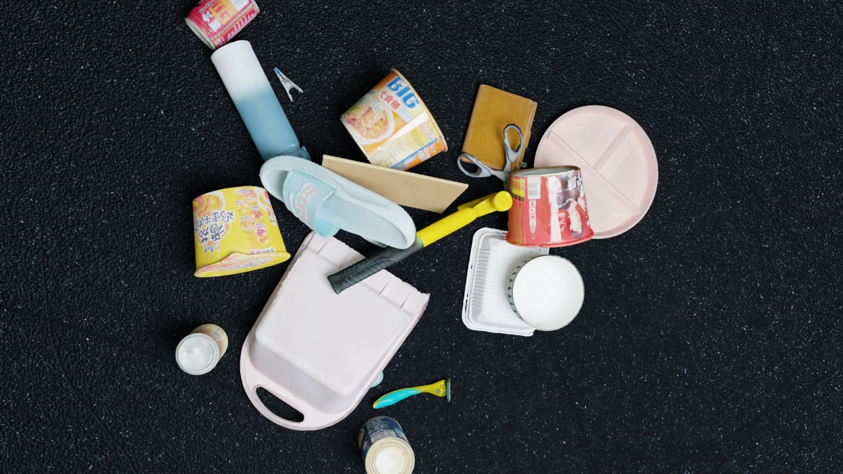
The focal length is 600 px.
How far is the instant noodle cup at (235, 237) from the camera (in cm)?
89.3
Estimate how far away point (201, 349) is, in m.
0.858
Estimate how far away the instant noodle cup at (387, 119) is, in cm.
93.0
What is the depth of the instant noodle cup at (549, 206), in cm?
94.2
